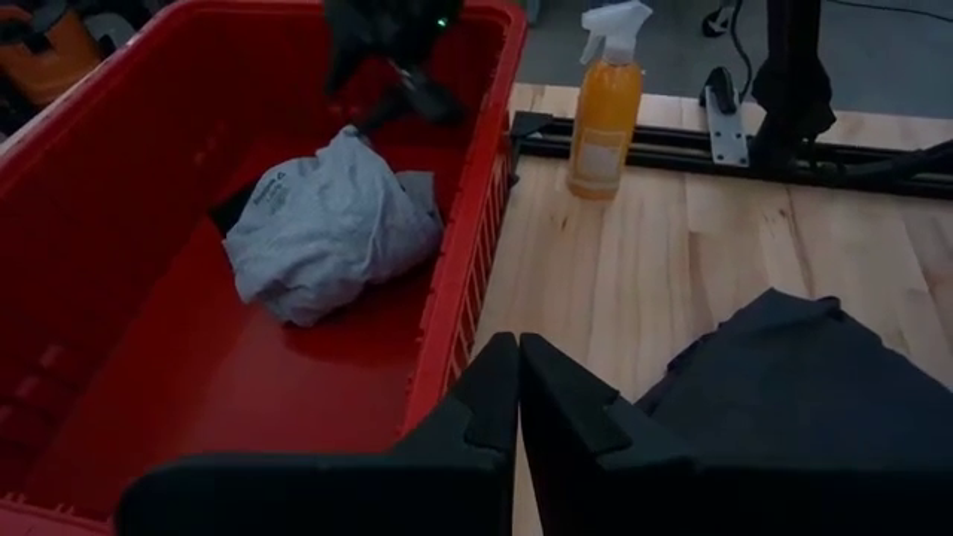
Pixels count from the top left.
- the cloth at pixel x=338, y=225 longest dimension (centimeters): 23.2
- the bin distance to camera (centimeters): 51.6
